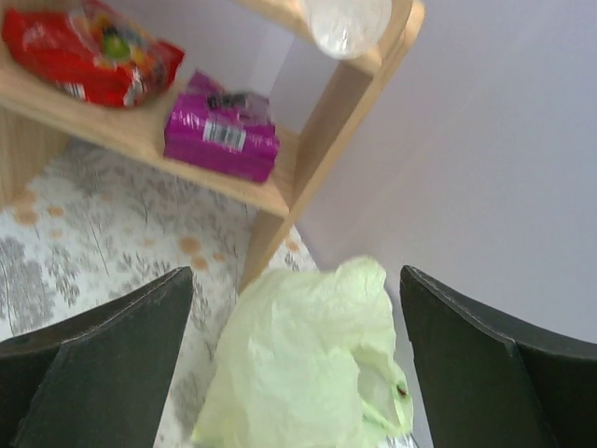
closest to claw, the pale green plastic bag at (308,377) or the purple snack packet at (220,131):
the pale green plastic bag
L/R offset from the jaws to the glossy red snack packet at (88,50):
25cm left
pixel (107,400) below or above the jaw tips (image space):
below
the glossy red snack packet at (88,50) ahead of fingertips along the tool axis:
35cm
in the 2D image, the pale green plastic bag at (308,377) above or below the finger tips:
below
